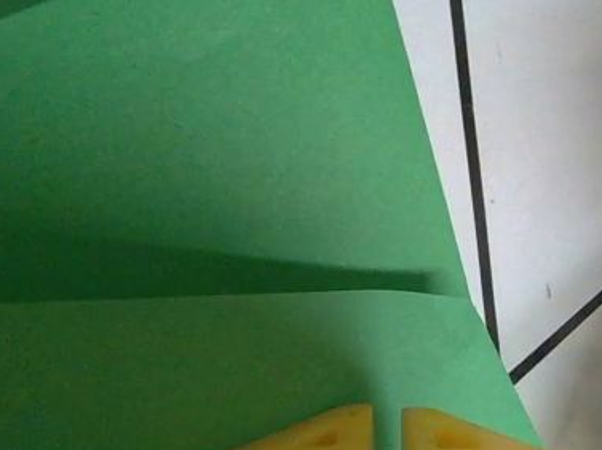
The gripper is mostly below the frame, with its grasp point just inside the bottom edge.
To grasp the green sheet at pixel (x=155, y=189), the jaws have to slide left.
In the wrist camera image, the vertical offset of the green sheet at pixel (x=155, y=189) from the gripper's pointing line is 4.4 cm up.
